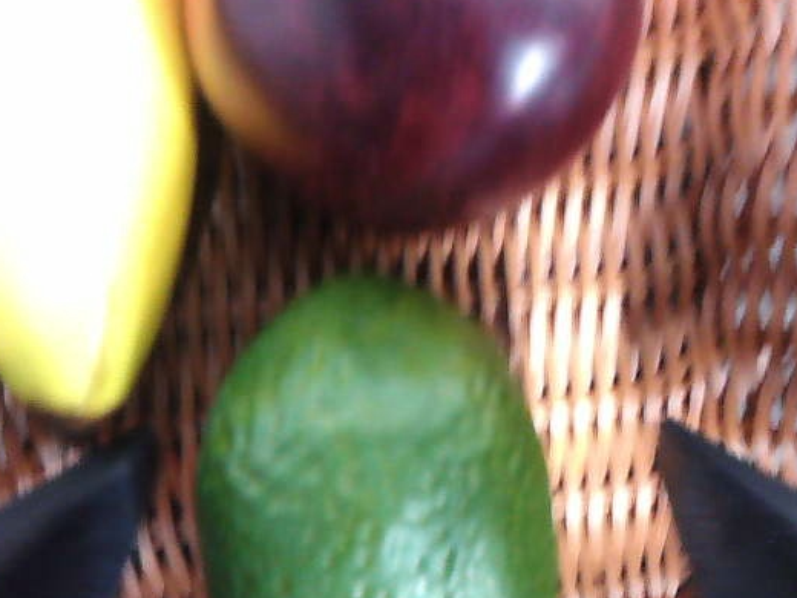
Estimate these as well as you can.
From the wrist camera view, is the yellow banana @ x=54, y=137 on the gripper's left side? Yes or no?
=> Yes.
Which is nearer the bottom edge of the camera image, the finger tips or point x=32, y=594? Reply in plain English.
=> Point x=32, y=594 is closer to the bottom edge than the finger tips.
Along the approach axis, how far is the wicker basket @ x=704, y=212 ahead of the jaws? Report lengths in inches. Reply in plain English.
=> The wicker basket @ x=704, y=212 lies ahead of the gripper tips, along the gripper axis, by 1.4in.
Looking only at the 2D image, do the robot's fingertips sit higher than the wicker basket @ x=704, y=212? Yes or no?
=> No.
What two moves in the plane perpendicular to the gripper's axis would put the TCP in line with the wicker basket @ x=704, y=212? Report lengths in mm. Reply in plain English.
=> The in-plane displacement from the gripper axis to the wicker basket @ x=704, y=212 amounts to 60mm right and 32mm up.
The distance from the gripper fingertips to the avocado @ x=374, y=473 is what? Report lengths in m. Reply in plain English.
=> Measured at the fingertips, my distance to the avocado @ x=374, y=473 is 0.028m.
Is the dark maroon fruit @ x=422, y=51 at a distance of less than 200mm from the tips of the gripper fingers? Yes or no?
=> Yes.
